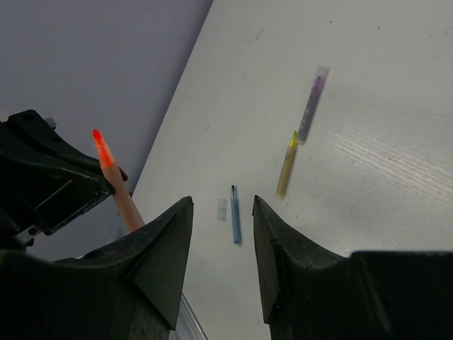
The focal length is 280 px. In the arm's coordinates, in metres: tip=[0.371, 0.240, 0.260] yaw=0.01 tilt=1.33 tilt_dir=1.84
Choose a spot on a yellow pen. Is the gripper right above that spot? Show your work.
Yellow pen: pixel (286, 163)
Spot straight below the gripper: (392, 237)
Offset right in the image ≈ -0.129 m
Offset up in the image ≈ 0.118 m
Image right, in the arm's axes = (cos(yaw), sin(yaw)) = (cos(0.01), sin(0.01)) = (1.000, 0.010)
Image up, in the arm's axes = (-sin(yaw), cos(yaw)) = (-0.010, 1.000)
Move = offset right × image right + offset up × image up = -0.129 × (1.000, 0.010) + 0.118 × (-0.010, 1.000) = (-0.130, 0.117) m
Target = tip + move = (0.371, 0.240) + (-0.130, 0.117) = (0.241, 0.357) m
Length of the move = √((-0.130)² + 0.117²) = 0.175 m
Lined up (within 0.02 m)? 0.175 ≥ 0.02, so no
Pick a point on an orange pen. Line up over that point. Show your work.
Orange pen: pixel (113, 177)
Spot straight below the gripper: (392, 237)
Offset right in the image ≈ -0.084 m
Offset up in the image ≈ 0.027 m
Image right, in the arm's axes = (cos(yaw), sin(yaw)) = (cos(0.01), sin(0.01)) = (1.000, 0.010)
Image up, in the arm's axes = (-sin(yaw), cos(yaw)) = (-0.010, 1.000)
Move = offset right × image right + offset up × image up = -0.084 × (1.000, 0.010) + 0.027 × (-0.010, 1.000) = (-0.084, 0.026) m
Target = tip + move = (0.371, 0.240) + (-0.084, 0.026) = (0.287, 0.266) m
Length of the move = √((-0.084)² + 0.026²) = 0.088 m
Lined up before moving (within 0.02 m)? 0.088 ≥ 0.02, so no
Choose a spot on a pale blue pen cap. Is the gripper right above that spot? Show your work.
Pale blue pen cap: pixel (223, 208)
Spot straight below the gripper: (392, 237)
Offset right in the image ≈ -0.282 m
Offset up in the image ≈ 0.073 m
Image right, in the arm's axes = (cos(yaw), sin(yaw)) = (cos(0.01), sin(0.01)) = (1.000, 0.010)
Image up, in the arm's axes = (-sin(yaw), cos(yaw)) = (-0.010, 1.000)
Move = offset right × image right + offset up × image up = -0.282 × (1.000, 0.010) + 0.073 × (-0.010, 1.000) = (-0.283, 0.070) m
Target = tip + move = (0.371, 0.240) + (-0.283, 0.070) = (0.088, 0.310) m
Length of the move = √((-0.283)² + 0.070²) = 0.292 m
Lined up (within 0.02 m)? 0.292 ≥ 0.02, so no
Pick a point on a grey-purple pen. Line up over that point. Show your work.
Grey-purple pen: pixel (311, 105)
Spot straight below the gripper: (392, 237)
Offset right in the image ≈ -0.077 m
Offset up in the image ≈ 0.199 m
Image right, in the arm's axes = (cos(yaw), sin(yaw)) = (cos(0.01), sin(0.01)) = (1.000, 0.010)
Image up, in the arm's axes = (-sin(yaw), cos(yaw)) = (-0.010, 1.000)
Move = offset right × image right + offset up × image up = -0.077 × (1.000, 0.010) + 0.199 × (-0.010, 1.000) = (-0.079, 0.198) m
Target = tip + move = (0.371, 0.240) + (-0.079, 0.198) = (0.292, 0.438) m
Length of the move = √((-0.079)² + 0.198²) = 0.213 m
Lined up before moving (within 0.02 m)? 0.213 ≥ 0.02, so no
